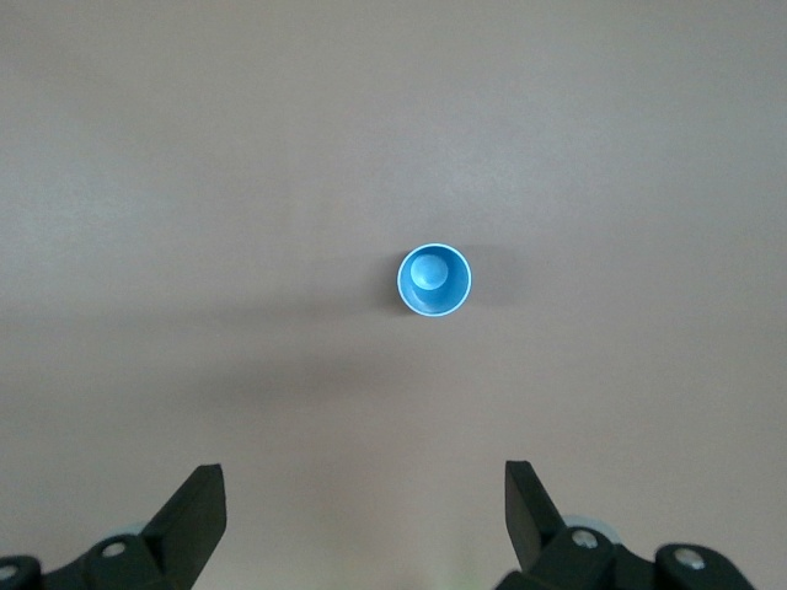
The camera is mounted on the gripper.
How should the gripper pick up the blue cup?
Grip gently by opposite sides
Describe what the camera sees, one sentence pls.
A small blue cup sits open side up on a plain light grey surface, with two black gripper fingers at the bottom edge.
How far ahead, along the approach direction, is the cup seen at x=433, y=280 from the gripper fingers? A rough figure will do.
433 millimetres
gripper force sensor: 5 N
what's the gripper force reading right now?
5 N
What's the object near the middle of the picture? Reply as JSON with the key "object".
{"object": "cup"}
Tell me the sideways distance I'd have to cover to line up with the cup seen at x=433, y=280. A rough figure will do.
60 millimetres to the right
